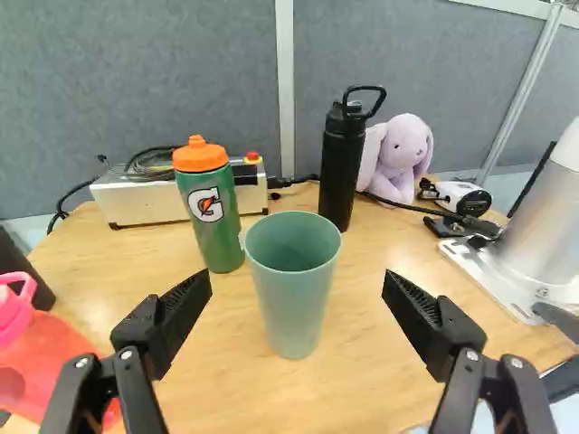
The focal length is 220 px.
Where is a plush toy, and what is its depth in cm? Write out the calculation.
Position in the image: (402, 155)
Opposite edges: (388, 198), (405, 113)
Apparent span = sqrt((405 - 388)**2 + (198 - 113)**2) = 87 px
Actual span ~ 19.6 cm
Distance = focal length * actual span / apparent span = 220 * 19.6 / 87 = 49.6 cm
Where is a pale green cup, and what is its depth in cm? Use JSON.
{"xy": [293, 280], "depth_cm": 16.7}
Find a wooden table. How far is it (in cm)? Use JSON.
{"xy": [232, 388], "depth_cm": 23.8}
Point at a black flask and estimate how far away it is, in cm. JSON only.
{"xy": [343, 162], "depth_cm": 37.3}
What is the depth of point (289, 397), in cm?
23.3
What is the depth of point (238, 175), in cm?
45.9
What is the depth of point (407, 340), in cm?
28.4
